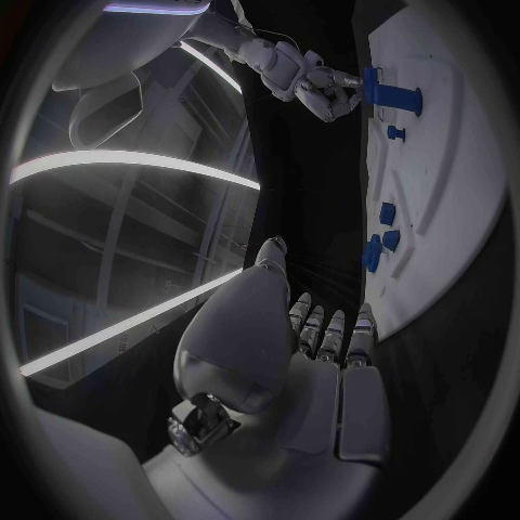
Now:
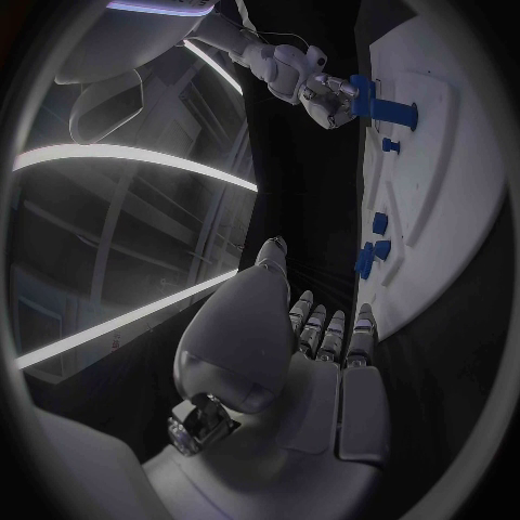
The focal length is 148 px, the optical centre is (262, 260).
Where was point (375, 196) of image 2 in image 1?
[381, 187]
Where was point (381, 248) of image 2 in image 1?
[390, 239]
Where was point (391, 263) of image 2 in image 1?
[401, 254]
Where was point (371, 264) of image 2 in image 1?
[378, 257]
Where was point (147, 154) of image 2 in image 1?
[149, 157]
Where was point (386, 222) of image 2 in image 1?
[393, 212]
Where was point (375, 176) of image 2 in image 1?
[379, 166]
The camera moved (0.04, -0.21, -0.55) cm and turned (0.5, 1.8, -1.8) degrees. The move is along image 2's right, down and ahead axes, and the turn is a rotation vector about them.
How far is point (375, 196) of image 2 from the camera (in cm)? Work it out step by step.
Match in image 1: (381, 187)
Lens distortion: too large to triangulate
Estimated depth ≈ 19.2 cm
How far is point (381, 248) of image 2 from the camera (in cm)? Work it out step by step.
Match in image 1: (390, 239)
Lens distortion: too large to triangulate
Estimated depth ≈ 11.2 cm
